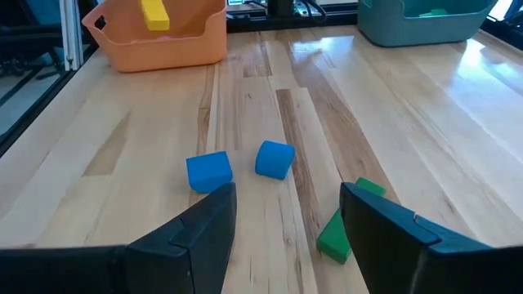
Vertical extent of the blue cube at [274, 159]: 2.0 centimetres
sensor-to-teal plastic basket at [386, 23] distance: 42.3 centimetres
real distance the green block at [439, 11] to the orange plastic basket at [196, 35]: 46.6 centimetres
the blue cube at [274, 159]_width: 3.2 centimetres
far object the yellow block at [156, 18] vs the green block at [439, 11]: The green block
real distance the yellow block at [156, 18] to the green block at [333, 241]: 30.0 centimetres
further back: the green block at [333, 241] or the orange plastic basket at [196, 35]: The orange plastic basket
